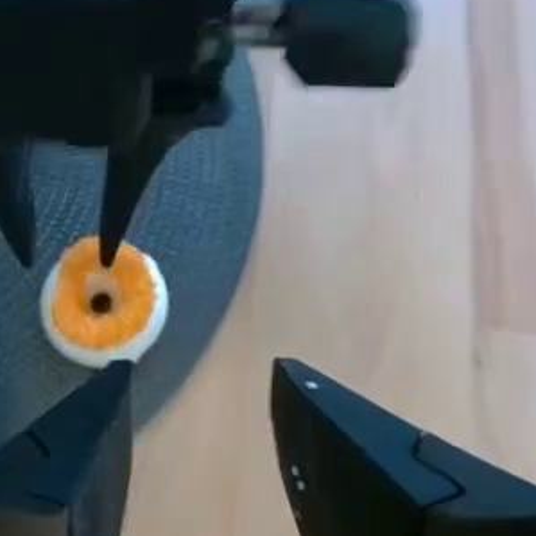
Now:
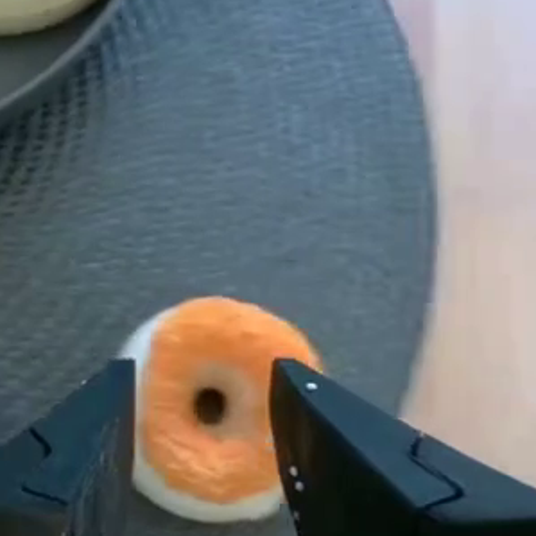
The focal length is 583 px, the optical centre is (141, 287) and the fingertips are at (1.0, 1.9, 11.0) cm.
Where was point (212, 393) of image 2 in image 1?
[103, 296]
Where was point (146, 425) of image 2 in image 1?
[54, 309]
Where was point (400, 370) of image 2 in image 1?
[228, 284]
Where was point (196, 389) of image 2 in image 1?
[91, 294]
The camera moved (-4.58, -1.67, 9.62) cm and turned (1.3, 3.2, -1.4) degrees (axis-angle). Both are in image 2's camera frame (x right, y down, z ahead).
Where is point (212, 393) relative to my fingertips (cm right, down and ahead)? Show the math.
Match in image 1: (103, 296)
Lens distortion: small
Corrected for the turn = (103, 296) rotated by (-1.3, -3.2, 1.4) degrees = (70, 308)
Parallax in x = 70 - 212 = -142 px
Pixels from centre = 70 - 141 = -71 px
Depth = (focal length * move right - pixels from centre * move ahead) / parallax = (583 * (-4.58) - (-71) * 9.62) / (-142) = (-2670.14 - (-683.02)) / (-142) = -1987.12 / (-142) = 14.0 cm
Right of the camera = (x - centre x) * depth / focal length = (212 - 141) * 14.0 / 583 = 1.7 cm
Down from the camera = (y - centre y) * depth / focal length = (393 - 287) * 14.0 / 583 = 2.5 cm
Offset = (right, down, depth) - fingertips = (1.7, 2.5, 14.0) - (1.0, 1.9, 11.0) = (0.7, 0.6, 3.0) cm
Between the fingers? no
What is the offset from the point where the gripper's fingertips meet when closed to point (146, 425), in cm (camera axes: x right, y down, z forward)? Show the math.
Match in image 1: (54, 309)
Lens distortion: small
Corrected for the turn = (54, 309) rotated by (-1.3, -3.2, 1.4) degrees = (20, 320)
Parallax in x = 20 - 146 = -126 px
Pixels from centre = 20 - 141 = -121 px
Depth = (focal length * move right - pixels from centre * move ahead) / parallax = (583 * (-4.58) - (-121) * 9.62) / (-126) = (-2670.14 - (-1164.02)) / (-126) = -1506.12 / (-126) = 12.0 cm
Right of the camera = (x - centre x) * depth / focal length = (146 - 141) * 12.0 / 583 = 0.1 cm
Down from the camera = (y - centre y) * depth / focal length = (425 - 287) * 12.0 / 583 = 2.8 cm
Offset = (right, down, depth) - fingertips = (0.1, 2.8, 12.0) - (1.0, 1.9, 11.0) = (-0.9, 0.9, 1.0) cm
Between the fingers? maybe
